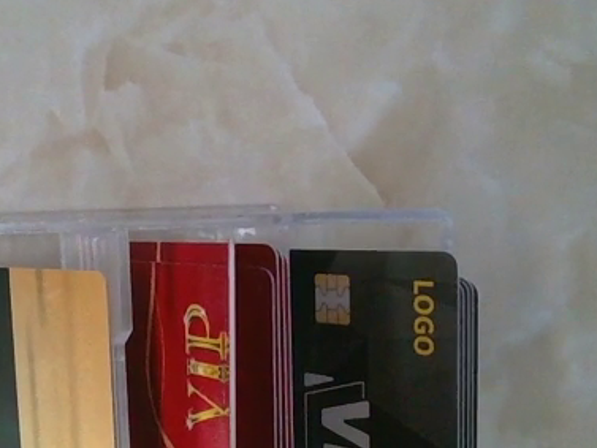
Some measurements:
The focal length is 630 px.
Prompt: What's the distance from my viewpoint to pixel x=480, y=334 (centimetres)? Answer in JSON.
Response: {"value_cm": 20.3}

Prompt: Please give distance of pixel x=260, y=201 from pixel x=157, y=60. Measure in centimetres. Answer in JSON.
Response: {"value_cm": 5.0}

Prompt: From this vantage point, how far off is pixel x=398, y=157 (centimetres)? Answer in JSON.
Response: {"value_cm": 19.6}

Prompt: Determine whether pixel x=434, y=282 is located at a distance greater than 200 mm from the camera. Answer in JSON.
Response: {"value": false}

